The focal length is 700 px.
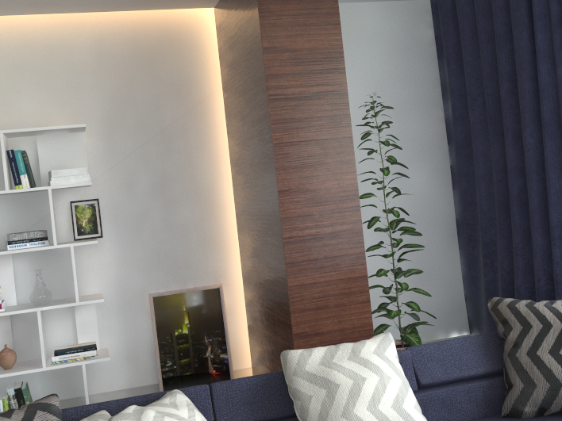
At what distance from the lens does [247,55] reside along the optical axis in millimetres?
3957

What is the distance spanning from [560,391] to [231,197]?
2618 millimetres

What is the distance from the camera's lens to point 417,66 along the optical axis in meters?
5.06

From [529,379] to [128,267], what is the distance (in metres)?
2.70

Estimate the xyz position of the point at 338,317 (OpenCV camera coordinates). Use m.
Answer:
(0.31, 0.57, 3.78)

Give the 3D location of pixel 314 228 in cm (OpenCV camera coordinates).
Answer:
(18, 10, 374)

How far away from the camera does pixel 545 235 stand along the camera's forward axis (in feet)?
13.8

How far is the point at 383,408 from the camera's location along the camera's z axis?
8.24ft

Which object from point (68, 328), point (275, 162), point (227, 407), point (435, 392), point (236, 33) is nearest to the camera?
point (227, 407)

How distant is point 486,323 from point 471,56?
1835 mm

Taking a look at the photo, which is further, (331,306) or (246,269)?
(246,269)

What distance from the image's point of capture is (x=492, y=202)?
15.5 feet

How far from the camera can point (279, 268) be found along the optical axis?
3817 millimetres

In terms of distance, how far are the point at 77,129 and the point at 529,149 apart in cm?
275

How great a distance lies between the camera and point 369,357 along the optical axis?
263 centimetres

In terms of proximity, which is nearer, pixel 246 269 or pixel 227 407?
pixel 227 407

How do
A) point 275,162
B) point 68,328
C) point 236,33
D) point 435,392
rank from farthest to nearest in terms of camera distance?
point 68,328 > point 236,33 > point 275,162 > point 435,392

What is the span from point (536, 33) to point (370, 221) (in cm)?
145

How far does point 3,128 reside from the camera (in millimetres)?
4372

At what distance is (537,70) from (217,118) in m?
2.04

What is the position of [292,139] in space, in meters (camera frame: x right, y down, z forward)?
(0.06, -0.38, 3.71)

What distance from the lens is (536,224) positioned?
4.22 meters

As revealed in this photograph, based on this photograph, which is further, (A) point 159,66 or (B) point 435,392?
(A) point 159,66
